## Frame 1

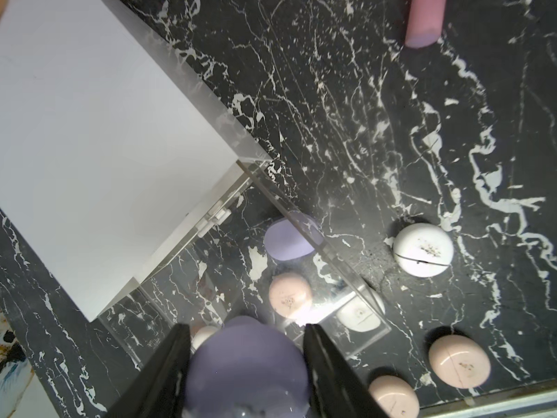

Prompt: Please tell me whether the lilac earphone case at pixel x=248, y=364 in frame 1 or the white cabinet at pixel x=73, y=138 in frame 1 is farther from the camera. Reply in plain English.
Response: The more distant is the white cabinet.

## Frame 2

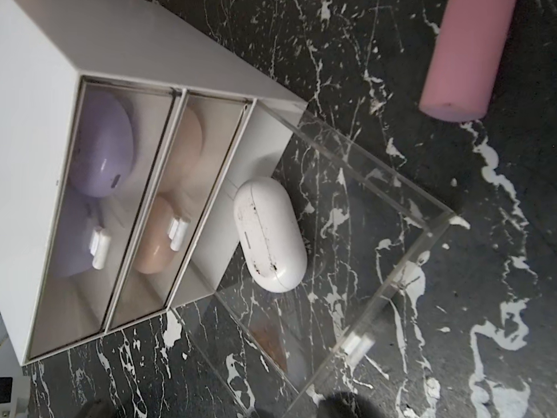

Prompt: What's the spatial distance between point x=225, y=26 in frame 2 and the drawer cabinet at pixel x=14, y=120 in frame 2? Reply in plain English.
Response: Approximately 0.160 metres.

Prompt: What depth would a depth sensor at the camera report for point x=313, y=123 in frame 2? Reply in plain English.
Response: 0.235 metres from the camera.

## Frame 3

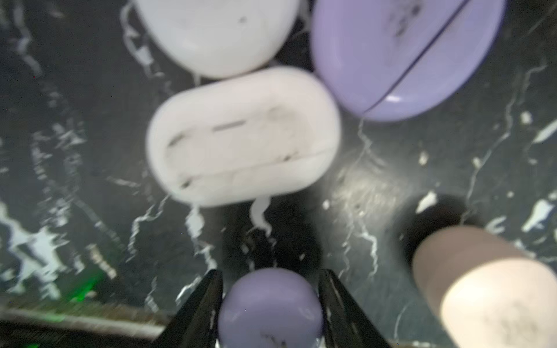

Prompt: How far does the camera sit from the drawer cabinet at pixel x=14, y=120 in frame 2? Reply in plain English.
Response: Its depth is about 0.164 metres.

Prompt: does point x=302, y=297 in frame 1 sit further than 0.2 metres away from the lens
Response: yes

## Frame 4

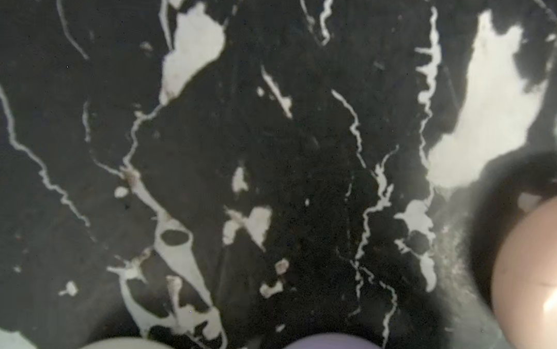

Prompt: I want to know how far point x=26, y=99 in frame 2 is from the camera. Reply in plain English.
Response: The depth is 0.153 metres.

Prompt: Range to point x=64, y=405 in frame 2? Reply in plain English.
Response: That's 0.505 metres.

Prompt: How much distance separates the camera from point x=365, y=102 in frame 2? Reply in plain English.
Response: That's 0.217 metres.

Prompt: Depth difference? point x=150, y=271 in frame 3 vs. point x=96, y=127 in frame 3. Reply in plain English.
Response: Point x=150, y=271 in frame 3 is 0.025 metres farther back.

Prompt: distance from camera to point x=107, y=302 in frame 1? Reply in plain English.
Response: 0.145 metres from the camera.

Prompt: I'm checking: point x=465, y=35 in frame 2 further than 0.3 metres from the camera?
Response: no

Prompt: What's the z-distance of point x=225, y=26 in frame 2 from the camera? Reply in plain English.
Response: I'd estimate 0.269 metres.

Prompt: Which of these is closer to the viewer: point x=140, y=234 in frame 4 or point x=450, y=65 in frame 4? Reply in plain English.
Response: Point x=450, y=65 in frame 4 is the nearer one.

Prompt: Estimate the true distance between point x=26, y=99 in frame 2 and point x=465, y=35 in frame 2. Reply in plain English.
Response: That's roughly 0.188 metres.

